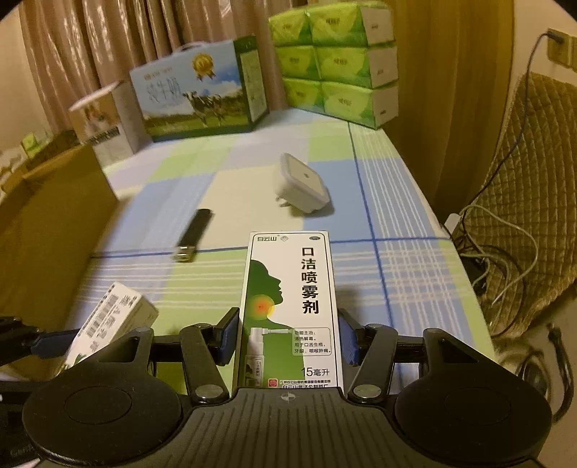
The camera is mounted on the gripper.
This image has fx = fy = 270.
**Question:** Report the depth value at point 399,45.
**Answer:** Somewhere near 0.448 m.

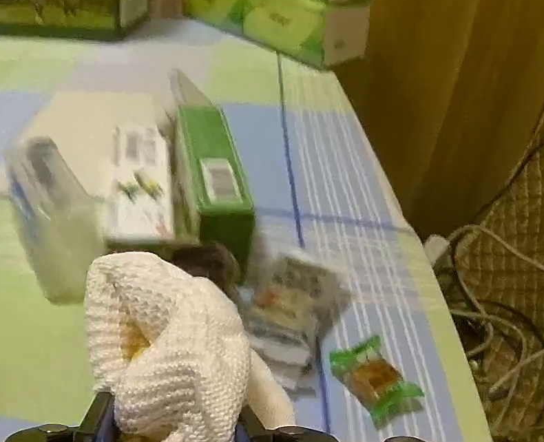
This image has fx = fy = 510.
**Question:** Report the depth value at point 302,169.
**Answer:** Somewhere near 0.413 m.

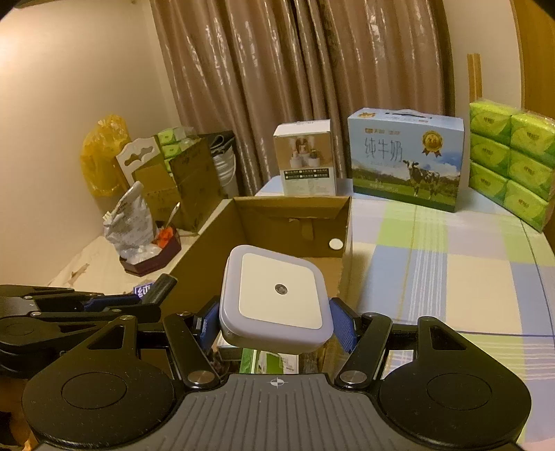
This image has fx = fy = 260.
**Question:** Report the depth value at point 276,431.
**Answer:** Somewhere near 0.041 m.

